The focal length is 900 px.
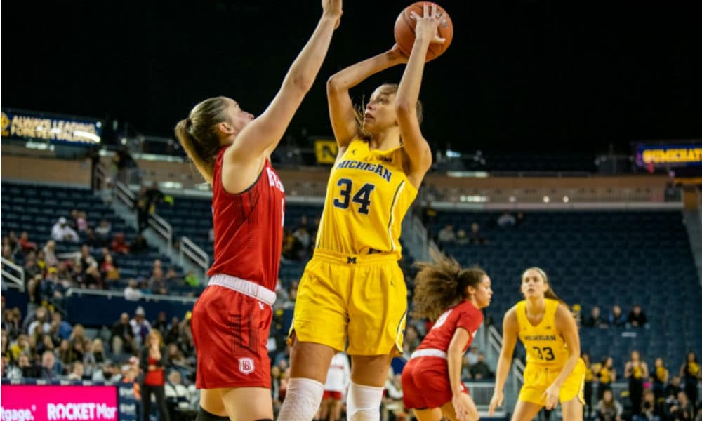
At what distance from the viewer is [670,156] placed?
29.1 meters

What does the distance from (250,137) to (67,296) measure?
13.7 metres

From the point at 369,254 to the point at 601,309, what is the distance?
65.2ft

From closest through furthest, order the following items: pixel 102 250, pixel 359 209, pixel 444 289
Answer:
pixel 359 209
pixel 444 289
pixel 102 250

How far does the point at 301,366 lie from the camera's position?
4.68 meters

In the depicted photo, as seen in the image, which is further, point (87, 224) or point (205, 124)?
point (87, 224)

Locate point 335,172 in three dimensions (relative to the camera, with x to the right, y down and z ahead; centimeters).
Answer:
(-9, -22, 512)

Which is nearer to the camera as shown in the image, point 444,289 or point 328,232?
point 328,232

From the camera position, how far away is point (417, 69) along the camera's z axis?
4859mm

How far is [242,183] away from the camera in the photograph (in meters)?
4.03

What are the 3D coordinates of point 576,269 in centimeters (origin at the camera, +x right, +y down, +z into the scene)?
(632, 166, 2520)

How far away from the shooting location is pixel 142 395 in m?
12.4

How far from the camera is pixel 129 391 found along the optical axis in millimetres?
11000

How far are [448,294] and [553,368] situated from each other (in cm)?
125

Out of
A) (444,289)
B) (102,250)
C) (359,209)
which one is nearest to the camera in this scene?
(359,209)

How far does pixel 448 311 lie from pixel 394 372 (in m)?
10.3

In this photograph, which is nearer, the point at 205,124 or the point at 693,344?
the point at 205,124

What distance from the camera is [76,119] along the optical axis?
25391 mm

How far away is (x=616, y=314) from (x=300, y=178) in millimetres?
11566

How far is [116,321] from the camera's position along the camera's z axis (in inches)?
667

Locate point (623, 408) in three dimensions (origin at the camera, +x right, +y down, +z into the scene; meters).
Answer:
(5.19, 3.78, 17.16)

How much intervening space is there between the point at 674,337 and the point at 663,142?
28.8 ft

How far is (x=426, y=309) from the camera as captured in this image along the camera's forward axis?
7.77 meters
